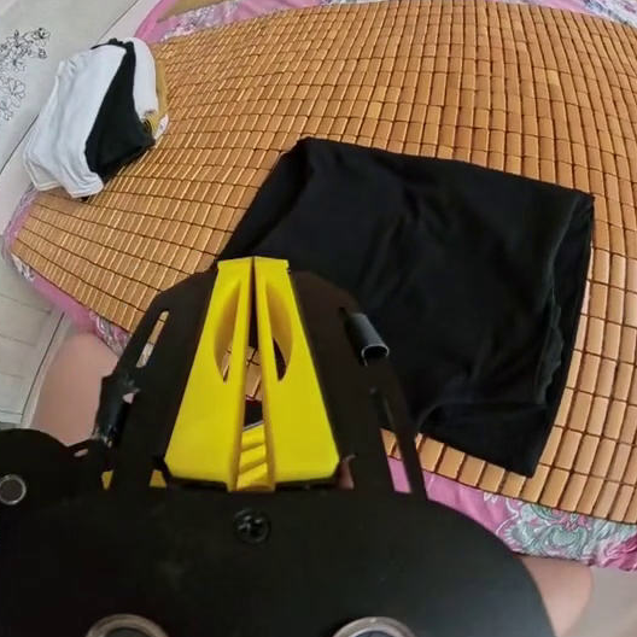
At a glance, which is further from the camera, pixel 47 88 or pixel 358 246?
pixel 47 88

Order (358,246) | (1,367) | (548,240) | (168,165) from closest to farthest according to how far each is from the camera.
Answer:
(548,240), (358,246), (168,165), (1,367)

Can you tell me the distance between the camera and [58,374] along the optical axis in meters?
0.447

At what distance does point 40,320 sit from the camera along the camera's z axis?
44.79 inches

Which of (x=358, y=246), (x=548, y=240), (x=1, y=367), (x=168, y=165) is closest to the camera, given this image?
(x=548, y=240)

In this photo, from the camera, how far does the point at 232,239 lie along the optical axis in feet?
1.496

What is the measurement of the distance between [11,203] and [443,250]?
1218 millimetres

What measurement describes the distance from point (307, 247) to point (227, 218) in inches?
6.16

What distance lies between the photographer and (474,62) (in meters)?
0.437

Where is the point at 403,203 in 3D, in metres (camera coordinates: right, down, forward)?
(0.107, -0.136, 0.393)

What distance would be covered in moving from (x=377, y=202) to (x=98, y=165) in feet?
1.843

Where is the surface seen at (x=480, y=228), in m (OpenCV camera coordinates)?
(0.181, -0.091, 0.347)

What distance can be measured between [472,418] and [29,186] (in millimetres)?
1275

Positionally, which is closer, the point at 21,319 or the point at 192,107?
the point at 192,107

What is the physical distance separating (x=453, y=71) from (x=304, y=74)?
0.900 ft

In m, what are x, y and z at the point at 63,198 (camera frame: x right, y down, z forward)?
(-0.649, -0.292, 0.665)

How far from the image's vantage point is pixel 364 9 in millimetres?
549

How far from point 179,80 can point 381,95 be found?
21.26 inches

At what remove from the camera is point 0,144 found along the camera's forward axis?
0.641 metres

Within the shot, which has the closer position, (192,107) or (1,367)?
(192,107)

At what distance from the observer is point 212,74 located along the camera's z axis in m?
0.617

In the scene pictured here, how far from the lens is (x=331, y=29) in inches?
21.84

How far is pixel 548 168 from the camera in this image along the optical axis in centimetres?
37.0
